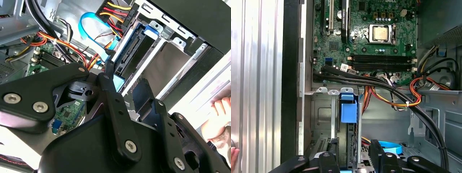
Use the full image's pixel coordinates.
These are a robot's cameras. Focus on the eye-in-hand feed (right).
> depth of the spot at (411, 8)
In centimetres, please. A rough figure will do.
34
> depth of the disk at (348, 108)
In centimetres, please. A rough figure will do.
19
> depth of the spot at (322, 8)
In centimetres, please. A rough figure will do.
33
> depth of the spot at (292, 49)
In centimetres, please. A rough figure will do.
17
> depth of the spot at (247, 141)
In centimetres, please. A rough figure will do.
35
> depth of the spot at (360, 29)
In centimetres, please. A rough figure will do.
34
